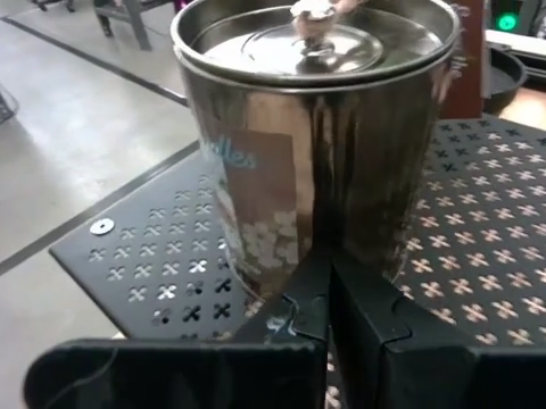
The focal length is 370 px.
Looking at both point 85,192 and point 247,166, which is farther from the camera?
point 85,192

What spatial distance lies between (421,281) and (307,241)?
7.2 cm

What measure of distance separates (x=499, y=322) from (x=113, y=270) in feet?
0.572

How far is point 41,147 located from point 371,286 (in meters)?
2.116

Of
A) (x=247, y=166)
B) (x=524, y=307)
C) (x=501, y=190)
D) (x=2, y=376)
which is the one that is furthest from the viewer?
(x=2, y=376)

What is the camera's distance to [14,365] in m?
1.013

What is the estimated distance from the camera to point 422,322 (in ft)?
0.204

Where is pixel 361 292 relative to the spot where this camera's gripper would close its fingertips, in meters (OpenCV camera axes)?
(0.002, -0.002, -0.034)

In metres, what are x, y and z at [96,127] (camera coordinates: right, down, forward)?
(-0.905, -0.394, 1.942)

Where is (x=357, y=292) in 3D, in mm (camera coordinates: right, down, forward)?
(18, 18, 75)

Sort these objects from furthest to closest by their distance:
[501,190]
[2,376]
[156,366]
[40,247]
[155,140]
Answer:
[155,140] > [40,247] > [2,376] > [501,190] > [156,366]

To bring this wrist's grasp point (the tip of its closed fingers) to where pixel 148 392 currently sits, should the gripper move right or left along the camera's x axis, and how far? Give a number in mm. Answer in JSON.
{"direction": "left", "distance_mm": 29}

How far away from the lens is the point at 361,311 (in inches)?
2.71

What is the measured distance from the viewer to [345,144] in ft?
0.325

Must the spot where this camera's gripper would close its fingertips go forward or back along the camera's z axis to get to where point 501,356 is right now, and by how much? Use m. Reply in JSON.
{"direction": "back", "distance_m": 0.075}

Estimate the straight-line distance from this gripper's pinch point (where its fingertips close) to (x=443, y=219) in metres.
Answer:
0.107

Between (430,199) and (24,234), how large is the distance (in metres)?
1.541

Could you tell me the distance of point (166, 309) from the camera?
0.163 meters

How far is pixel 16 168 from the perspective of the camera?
1.705 meters

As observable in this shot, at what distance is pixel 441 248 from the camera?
17.3cm

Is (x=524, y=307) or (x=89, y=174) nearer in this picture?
(x=524, y=307)

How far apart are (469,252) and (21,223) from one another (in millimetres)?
1625

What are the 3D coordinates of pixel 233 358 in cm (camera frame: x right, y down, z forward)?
(-0.4, 1.5, 3.5)

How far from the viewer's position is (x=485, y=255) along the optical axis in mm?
168

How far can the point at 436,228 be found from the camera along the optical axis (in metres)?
0.183

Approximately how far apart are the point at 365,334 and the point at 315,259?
3.0 centimetres

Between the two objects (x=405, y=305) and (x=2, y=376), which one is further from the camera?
(x=2, y=376)
